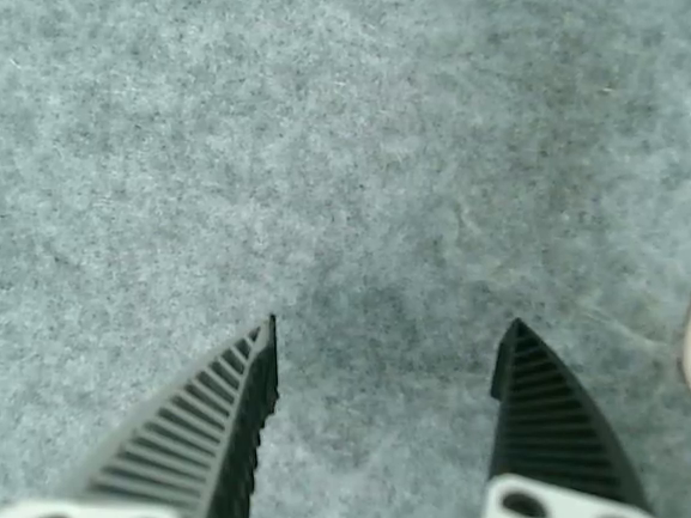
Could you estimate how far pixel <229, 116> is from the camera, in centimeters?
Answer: 14.7 centimeters
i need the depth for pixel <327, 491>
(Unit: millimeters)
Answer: 146 millimeters
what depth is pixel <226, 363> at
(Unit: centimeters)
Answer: 10.9 centimeters
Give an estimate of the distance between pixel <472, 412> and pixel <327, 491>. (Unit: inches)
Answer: 1.8 inches
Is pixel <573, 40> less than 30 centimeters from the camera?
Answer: yes
